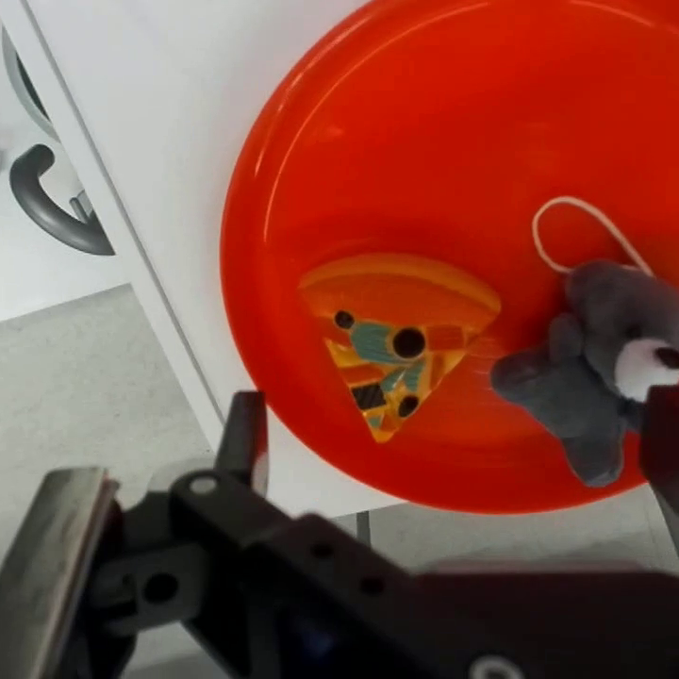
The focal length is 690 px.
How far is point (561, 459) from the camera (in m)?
0.249
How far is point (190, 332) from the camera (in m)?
0.257
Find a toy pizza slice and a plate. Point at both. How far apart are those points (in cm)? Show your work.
Toy pizza slice: pixel (403, 309), depth ≈ 22.1 cm
Plate: pixel (461, 109), depth ≈ 21.0 cm
Gap in the image plane ≈ 6.3 cm
Depth gap = 22.1 - 21.0 = 1.1 cm
Total distance = sqrt(gap in the image plane^2 + depth gap^2) = sqrt(6.3^2 + 1.1^2) = 6.4 cm
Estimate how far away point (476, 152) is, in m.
0.216
